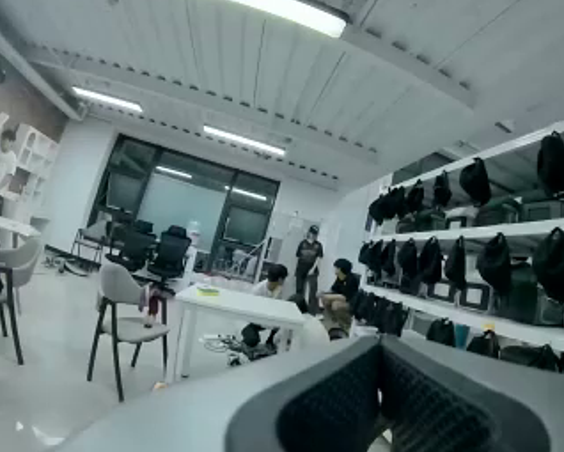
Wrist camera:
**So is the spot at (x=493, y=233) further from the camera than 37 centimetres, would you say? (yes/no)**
Yes

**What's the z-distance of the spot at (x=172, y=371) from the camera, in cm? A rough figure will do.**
The spot at (x=172, y=371) sits about 163 centimetres away.

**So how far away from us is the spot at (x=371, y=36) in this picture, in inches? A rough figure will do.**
Approximately 67 inches.

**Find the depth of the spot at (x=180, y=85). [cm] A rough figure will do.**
I'd say 346 centimetres.

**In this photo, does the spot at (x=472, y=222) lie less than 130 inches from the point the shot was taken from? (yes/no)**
Yes

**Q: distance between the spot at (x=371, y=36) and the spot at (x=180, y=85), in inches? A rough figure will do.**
approx 108 inches

